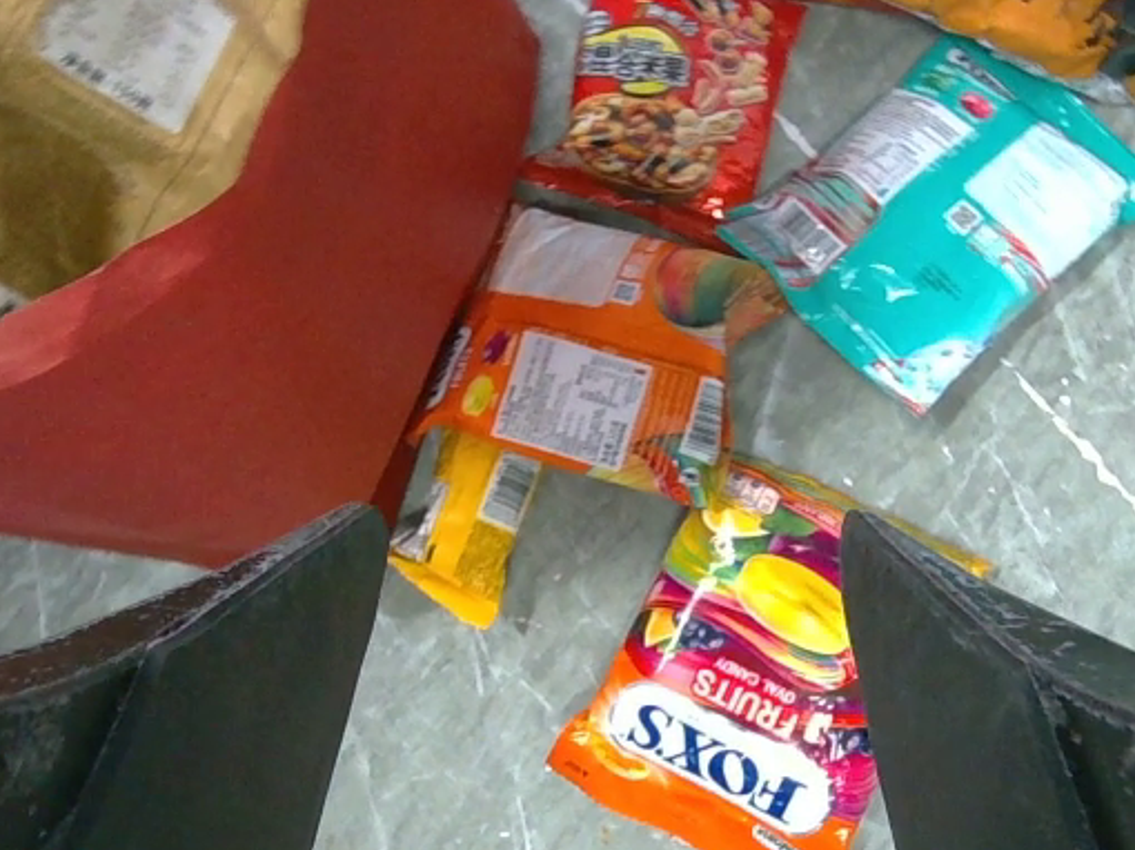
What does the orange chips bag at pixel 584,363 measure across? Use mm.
124 millimetres.
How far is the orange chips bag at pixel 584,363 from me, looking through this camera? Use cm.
39.0 centimetres.
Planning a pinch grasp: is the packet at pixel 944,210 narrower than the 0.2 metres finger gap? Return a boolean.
True
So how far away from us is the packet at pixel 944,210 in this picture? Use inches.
15.3 inches.
